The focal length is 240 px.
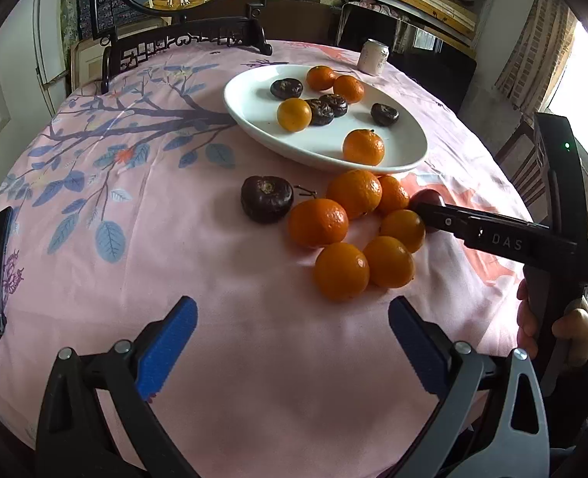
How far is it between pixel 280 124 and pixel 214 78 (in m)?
0.196

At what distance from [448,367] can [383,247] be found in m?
0.099

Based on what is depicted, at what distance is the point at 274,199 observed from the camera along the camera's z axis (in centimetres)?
16.9

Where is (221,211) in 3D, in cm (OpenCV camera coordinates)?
(-5.6, -2.1, 17.7)

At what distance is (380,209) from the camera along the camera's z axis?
0.631ft

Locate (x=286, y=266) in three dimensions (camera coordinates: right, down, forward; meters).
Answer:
(-0.005, 0.018, 0.162)

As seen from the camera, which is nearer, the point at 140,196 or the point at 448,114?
the point at 140,196

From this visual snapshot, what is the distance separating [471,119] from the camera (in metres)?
1.120

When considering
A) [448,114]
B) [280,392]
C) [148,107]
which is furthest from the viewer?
[448,114]

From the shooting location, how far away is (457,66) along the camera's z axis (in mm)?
894

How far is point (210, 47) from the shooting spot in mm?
420

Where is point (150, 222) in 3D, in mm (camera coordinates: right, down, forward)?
(-112, -12, 160)

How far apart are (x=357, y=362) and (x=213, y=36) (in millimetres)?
638

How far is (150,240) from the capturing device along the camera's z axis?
153mm

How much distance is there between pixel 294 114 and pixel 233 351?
0.691 feet

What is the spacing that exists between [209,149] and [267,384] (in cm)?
20.8

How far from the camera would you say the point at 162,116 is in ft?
0.776

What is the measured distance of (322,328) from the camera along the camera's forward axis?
5.61 inches

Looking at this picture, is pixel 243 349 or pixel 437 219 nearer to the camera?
pixel 243 349

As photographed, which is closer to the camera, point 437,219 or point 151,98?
point 437,219

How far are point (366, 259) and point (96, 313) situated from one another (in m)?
0.189

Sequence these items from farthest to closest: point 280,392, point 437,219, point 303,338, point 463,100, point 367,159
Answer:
point 463,100, point 367,159, point 437,219, point 303,338, point 280,392

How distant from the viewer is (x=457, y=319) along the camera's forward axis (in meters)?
0.156
